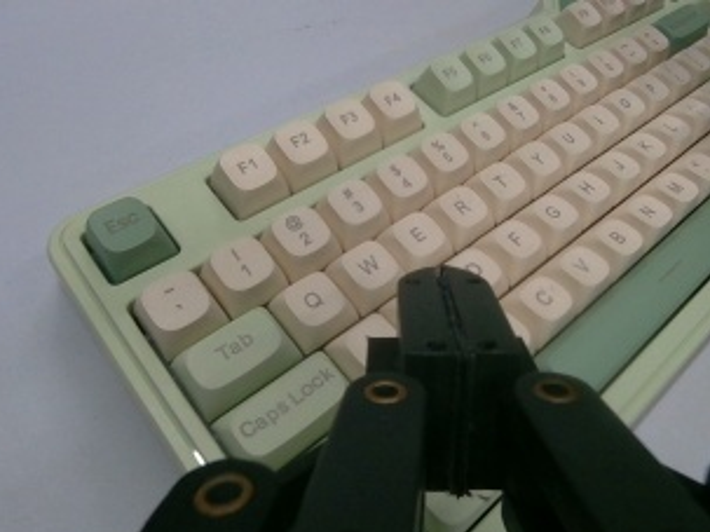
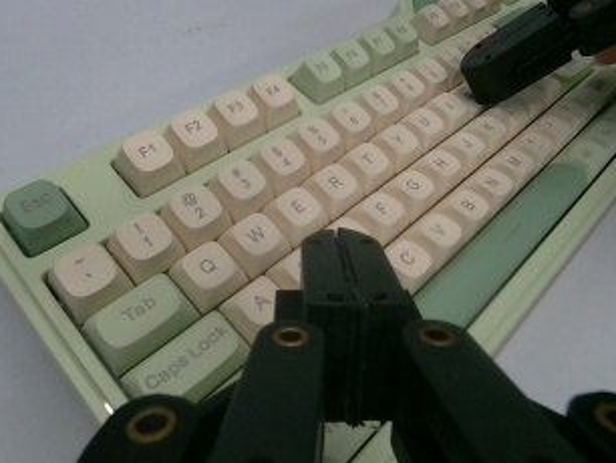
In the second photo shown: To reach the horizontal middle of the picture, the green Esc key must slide right.
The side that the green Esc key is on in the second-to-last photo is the left.
